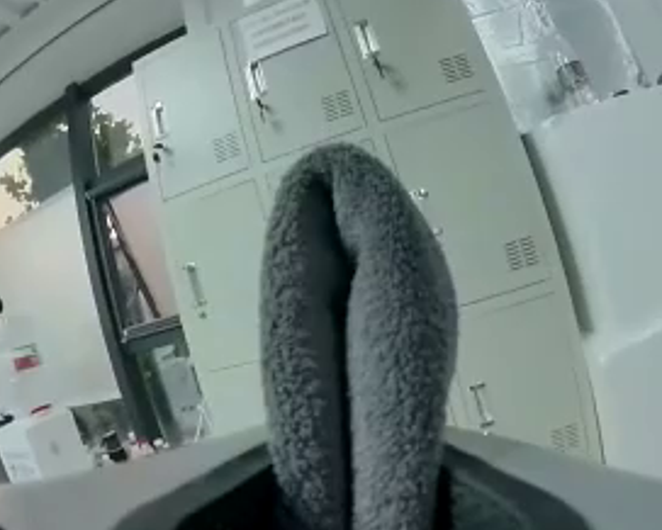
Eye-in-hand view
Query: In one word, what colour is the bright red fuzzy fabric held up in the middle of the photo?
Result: Grey
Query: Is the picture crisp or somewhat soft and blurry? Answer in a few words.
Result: Somewhat soft and blurry.
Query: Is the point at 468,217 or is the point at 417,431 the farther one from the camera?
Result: The point at 468,217
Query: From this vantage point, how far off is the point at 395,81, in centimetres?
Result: Approx. 76.1 centimeters
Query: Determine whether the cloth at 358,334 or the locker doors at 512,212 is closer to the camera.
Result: The cloth
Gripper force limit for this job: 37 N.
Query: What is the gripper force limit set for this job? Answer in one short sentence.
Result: The gripper force limit is 37 N.
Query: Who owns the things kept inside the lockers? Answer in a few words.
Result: Can't tell from the photo.
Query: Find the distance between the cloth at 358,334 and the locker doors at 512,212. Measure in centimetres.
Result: Approx. 75.7 centimeters
